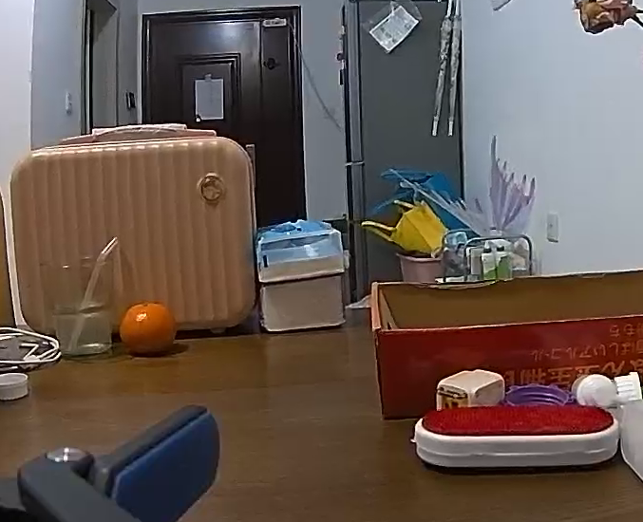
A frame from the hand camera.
Question: Which is at less depth: the spot at (9, 126) or the spot at (283, 330)?
Answer: The spot at (283, 330) sits closer.

Question: So how far is the spot at (9, 126) from the spot at (35, 352)? I need it in meters.
Answer: ~2.415 m

Question: What's the length of the vector from the spot at (130, 110) to the spot at (283, 330)? I need it in meters.
Answer: Roughly 4.316 m.

